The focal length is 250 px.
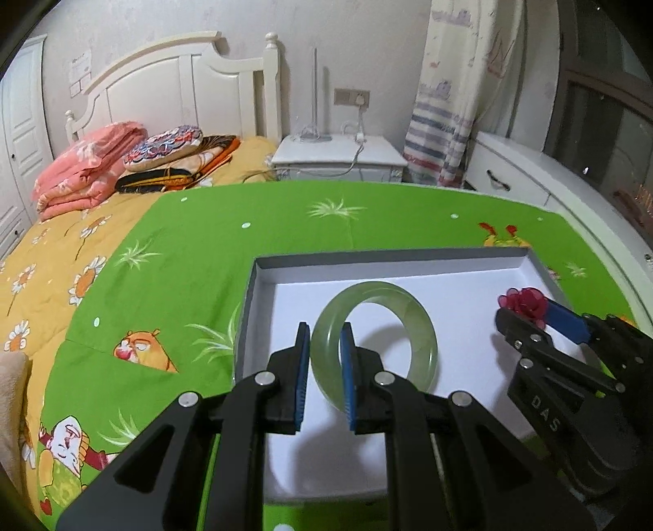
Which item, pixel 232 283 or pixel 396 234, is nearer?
pixel 232 283

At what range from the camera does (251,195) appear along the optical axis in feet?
1.108

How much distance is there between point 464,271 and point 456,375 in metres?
0.112

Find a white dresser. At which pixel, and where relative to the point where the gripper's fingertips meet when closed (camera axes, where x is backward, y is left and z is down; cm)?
(514,172), offset (-38.8, -52.7, -30.4)

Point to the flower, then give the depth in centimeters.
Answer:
(525, 304), 13.3 centimeters

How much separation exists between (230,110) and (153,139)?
0.420 m

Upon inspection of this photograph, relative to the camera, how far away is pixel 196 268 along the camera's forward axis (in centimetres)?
23.1

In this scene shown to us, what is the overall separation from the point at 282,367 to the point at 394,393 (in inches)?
1.65

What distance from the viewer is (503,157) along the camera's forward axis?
1.827ft

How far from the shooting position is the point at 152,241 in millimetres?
263

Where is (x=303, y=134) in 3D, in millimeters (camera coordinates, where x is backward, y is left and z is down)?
(-1099, 111, -650)

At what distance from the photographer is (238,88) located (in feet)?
3.076

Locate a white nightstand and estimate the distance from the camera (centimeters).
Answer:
[339,157], 89.1 centimeters

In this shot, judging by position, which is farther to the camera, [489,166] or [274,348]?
[489,166]

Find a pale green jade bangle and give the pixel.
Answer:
[412, 317]

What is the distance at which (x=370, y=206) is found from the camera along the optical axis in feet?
1.038

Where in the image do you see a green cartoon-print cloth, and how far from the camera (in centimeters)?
(286, 221), 29.1 centimeters

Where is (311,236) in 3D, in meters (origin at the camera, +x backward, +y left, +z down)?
(-0.269, 0.016, -0.034)

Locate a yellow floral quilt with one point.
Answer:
(45, 278)

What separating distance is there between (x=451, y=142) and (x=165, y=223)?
0.878 metres

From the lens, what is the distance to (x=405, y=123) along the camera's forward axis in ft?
3.677

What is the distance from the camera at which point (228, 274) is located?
8.89 inches

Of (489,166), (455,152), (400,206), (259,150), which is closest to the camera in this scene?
(400,206)
